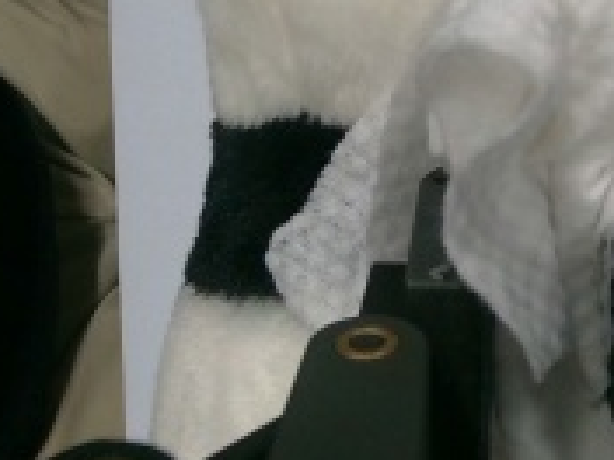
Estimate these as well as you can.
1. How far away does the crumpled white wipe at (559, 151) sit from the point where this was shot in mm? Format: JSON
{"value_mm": 81}
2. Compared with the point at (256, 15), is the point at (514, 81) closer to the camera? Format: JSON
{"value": true}
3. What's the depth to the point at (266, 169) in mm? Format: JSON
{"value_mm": 122}
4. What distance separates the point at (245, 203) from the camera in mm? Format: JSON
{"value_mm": 121}
